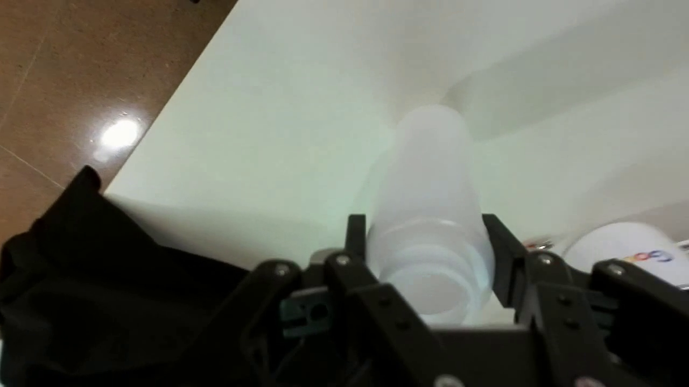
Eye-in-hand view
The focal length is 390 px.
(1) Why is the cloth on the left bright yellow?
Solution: It isn't yellow; it's black.
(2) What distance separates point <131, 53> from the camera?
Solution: It's roughly 1.053 m from the lens.
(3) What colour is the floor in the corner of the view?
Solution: The floor is brown.
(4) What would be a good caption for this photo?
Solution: A robotic gripper holds a pale, translucent object over a white tabletop.
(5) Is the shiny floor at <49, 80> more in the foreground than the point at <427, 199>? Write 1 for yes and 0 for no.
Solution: 0
